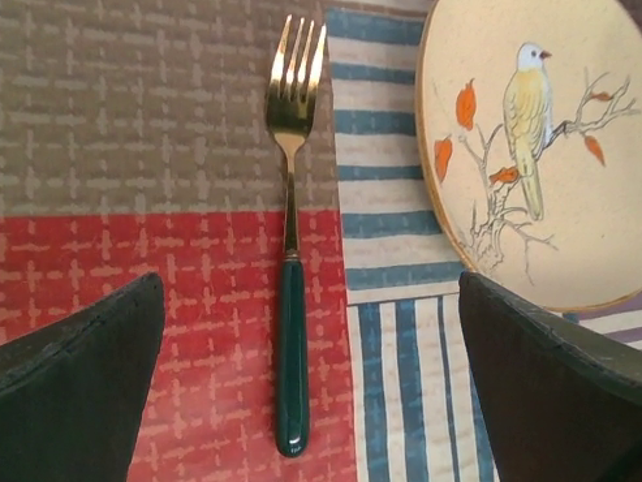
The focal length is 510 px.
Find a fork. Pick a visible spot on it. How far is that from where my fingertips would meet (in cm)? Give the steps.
Where the fingertips would meet: at (310, 288), depth ~ 14.9 cm
Fork: at (294, 81), depth ~ 23.8 cm
Ahead = object depth - fingertip depth = 23.8 - 14.9 = 8.9 cm
Right of the fingertips ~ -0.8 cm
Down from the fingertips ~ -8.6 cm
Distance = sqrt(ahead**2 + right**2 + down**2) = sqrt(8.9**2 + (-0.8)**2 + (-8.6)**2) = 12.4 cm
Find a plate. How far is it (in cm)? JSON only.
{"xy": [550, 145], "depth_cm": 29.5}
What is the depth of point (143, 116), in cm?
21.3
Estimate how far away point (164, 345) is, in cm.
20.5
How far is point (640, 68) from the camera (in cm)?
31.7
